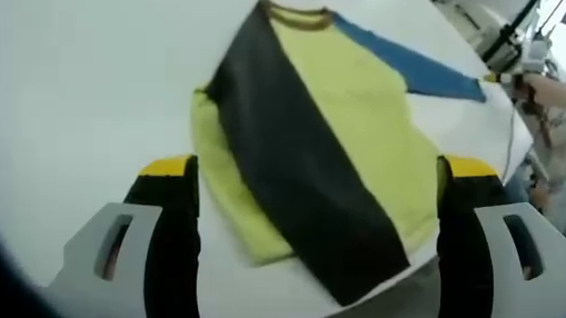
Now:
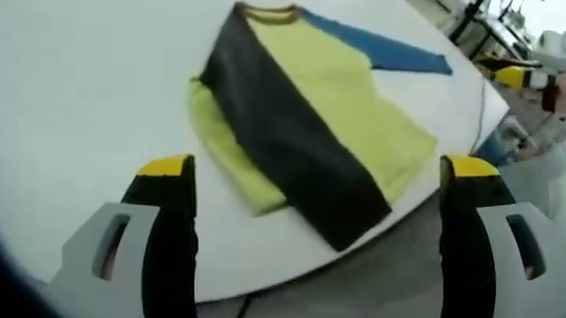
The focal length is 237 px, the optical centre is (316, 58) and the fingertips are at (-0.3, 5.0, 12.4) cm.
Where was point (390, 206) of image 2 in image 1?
[408, 259]
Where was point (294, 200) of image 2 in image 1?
[299, 250]
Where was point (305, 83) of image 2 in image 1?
[328, 104]
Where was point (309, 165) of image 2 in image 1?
[322, 204]
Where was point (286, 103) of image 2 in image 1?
[304, 127]
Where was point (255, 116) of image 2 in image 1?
[265, 141]
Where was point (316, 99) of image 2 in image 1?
[339, 124]
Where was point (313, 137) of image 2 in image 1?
[330, 170]
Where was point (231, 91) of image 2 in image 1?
[241, 108]
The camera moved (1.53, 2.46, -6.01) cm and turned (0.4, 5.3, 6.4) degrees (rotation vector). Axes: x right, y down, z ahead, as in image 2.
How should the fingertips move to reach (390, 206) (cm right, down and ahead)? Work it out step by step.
Same point in image 1: (408, 259)
Lens distortion: too large to triangulate
Depth by eye ≈ 23.6 cm
Right of the camera ≈ 8.9 cm
Down from the camera ≈ 18.0 cm
From the fingertips = (right, down, depth) − fingertips = (8.9, 18.0, 23.6) − (-0.3, 5.0, 12.4) = (9.2, 13.0, 11.2) cm
Would closing now pinch that exact spot? no
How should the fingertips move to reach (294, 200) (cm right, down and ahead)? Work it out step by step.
Same point in image 1: (299, 250)
Lens distortion: too large to triangulate
Depth by eye ≈ 21.2 cm
Right of the camera ≈ -2.4 cm
Down from the camera ≈ 14.8 cm
From the fingertips = (right, down, depth) − fingertips = (-2.4, 14.8, 21.2) − (-0.3, 5.0, 12.4) = (-2.1, 9.8, 8.8) cm
Would closing now pinch that exact spot? no
